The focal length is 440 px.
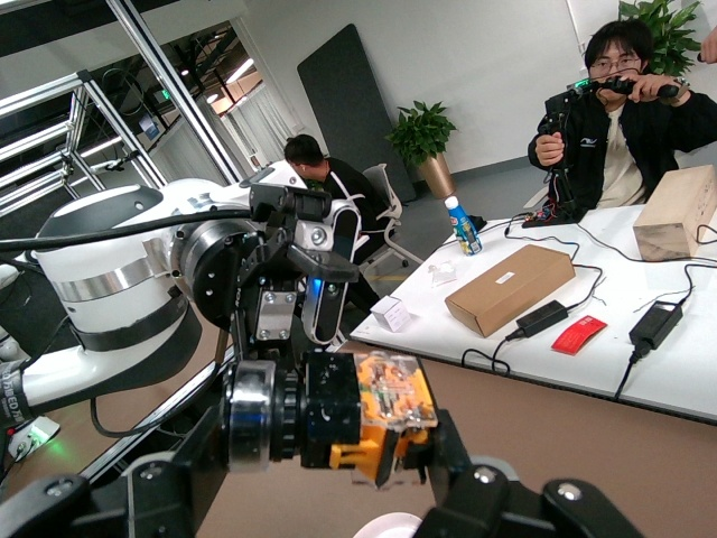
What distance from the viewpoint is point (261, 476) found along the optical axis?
3.270ft

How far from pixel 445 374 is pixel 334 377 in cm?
90.3

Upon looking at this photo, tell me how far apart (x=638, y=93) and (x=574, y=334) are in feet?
2.488

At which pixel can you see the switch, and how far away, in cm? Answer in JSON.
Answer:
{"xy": [364, 418], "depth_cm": 13.4}

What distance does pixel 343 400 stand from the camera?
0.447ft

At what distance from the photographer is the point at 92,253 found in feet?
1.026

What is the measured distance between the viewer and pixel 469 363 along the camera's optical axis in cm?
99.5

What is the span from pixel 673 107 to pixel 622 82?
22.0 centimetres

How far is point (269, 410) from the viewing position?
135 millimetres

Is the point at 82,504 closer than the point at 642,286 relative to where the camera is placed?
Yes

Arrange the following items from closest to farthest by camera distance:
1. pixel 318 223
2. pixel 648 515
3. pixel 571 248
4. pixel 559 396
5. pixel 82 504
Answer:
pixel 82 504 → pixel 318 223 → pixel 648 515 → pixel 559 396 → pixel 571 248

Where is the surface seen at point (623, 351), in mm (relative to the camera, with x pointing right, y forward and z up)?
(493, 809, -152)

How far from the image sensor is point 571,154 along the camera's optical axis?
139.6cm

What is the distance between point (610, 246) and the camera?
111.5cm

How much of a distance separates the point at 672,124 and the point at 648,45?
0.376m

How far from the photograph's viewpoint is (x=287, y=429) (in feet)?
0.444

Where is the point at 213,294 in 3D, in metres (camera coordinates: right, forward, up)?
(-0.106, 0.311, -0.017)

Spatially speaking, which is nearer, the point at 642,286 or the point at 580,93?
the point at 642,286
